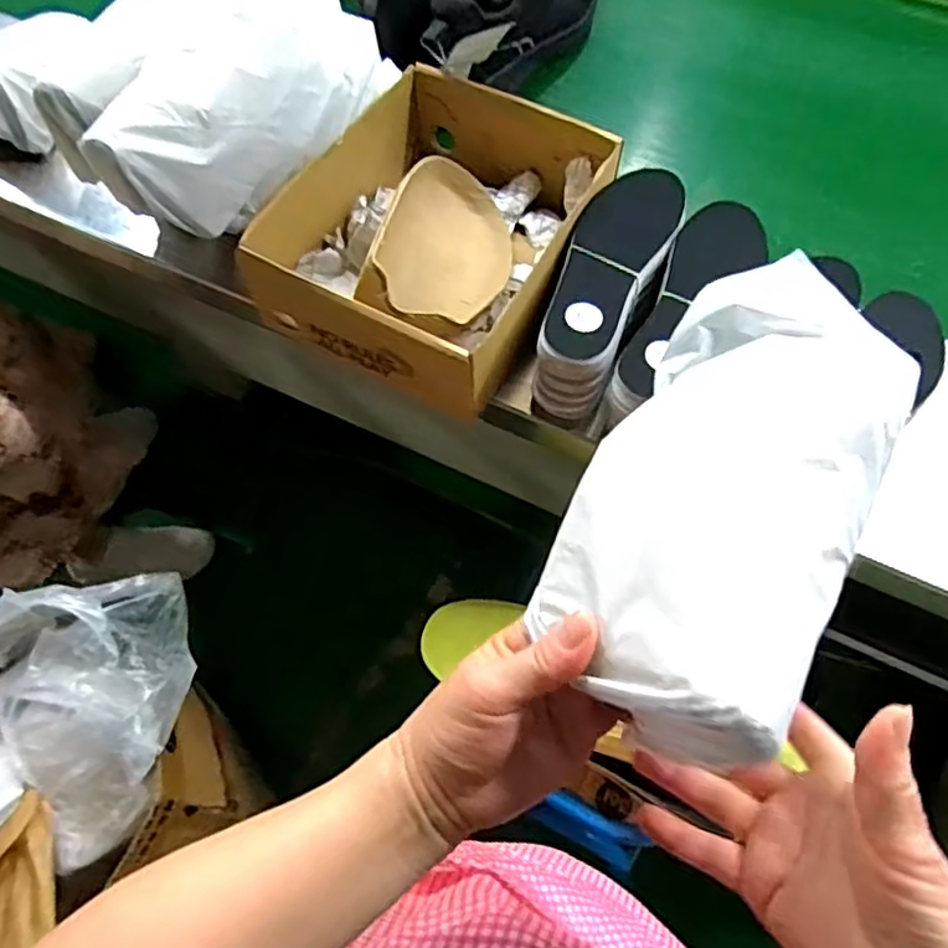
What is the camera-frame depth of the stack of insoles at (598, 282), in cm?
58.4
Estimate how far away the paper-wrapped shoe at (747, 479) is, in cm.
30.9
